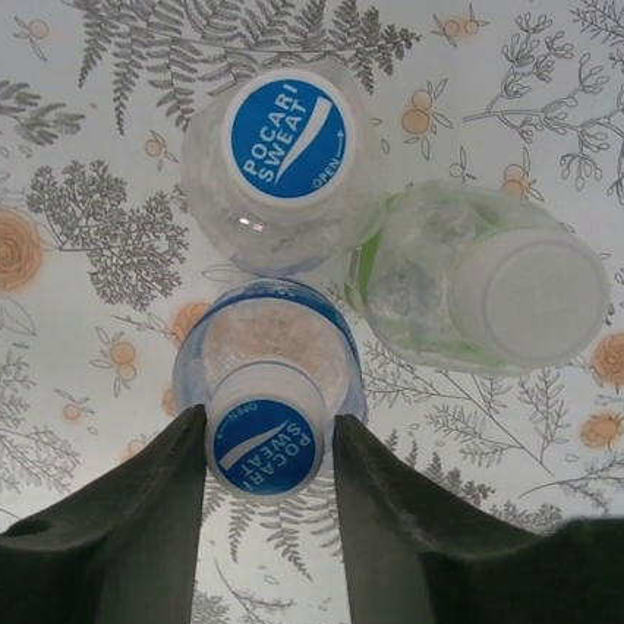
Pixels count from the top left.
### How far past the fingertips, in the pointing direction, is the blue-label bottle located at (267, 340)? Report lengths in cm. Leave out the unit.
2.7

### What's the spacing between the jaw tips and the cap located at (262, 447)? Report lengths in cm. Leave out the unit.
1.4

